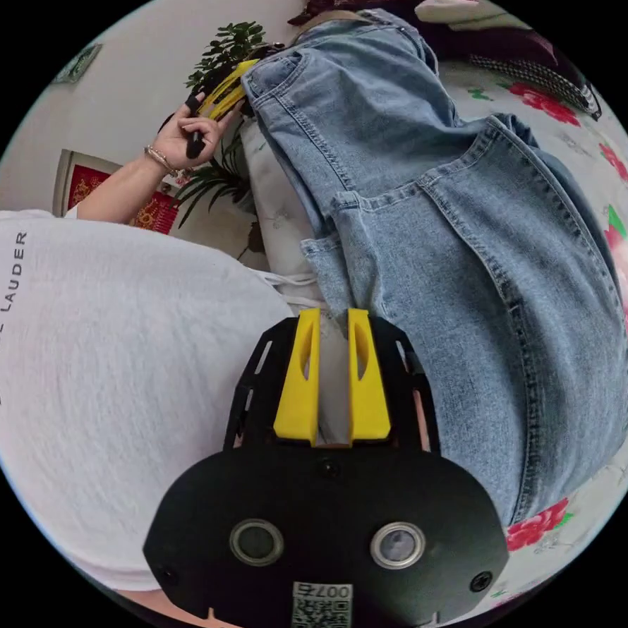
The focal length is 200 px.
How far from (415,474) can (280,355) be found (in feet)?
0.23

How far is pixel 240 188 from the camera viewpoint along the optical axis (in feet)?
3.00

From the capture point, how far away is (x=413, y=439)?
52mm

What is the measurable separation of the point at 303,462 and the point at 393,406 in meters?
0.04

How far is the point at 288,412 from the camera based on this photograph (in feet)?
0.21

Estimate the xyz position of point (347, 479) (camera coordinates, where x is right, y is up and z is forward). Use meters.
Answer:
(0.008, -0.043, 0.040)

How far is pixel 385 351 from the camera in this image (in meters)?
0.09

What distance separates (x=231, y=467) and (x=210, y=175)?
46.68 inches

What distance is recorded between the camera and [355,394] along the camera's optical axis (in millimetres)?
69

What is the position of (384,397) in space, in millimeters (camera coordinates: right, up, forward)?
(26, -31, 67)

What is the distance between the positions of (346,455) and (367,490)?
1.2 centimetres

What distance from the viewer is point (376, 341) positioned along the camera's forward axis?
91 millimetres

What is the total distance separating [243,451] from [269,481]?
12 millimetres

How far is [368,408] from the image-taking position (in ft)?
0.21

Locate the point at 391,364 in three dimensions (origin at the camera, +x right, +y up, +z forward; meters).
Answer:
(0.033, -0.022, 0.079)

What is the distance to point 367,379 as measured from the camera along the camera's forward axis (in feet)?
0.24

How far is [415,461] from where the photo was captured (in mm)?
41
